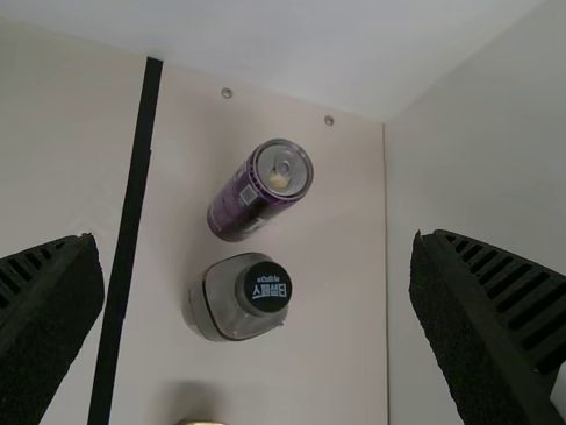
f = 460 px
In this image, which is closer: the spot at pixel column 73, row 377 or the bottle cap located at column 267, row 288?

bottle cap located at column 267, row 288

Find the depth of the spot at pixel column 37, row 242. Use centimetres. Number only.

42.8

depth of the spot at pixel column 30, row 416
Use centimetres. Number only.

8.1

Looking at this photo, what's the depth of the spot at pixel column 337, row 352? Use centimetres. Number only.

51.5

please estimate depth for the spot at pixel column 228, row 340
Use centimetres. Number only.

36.5

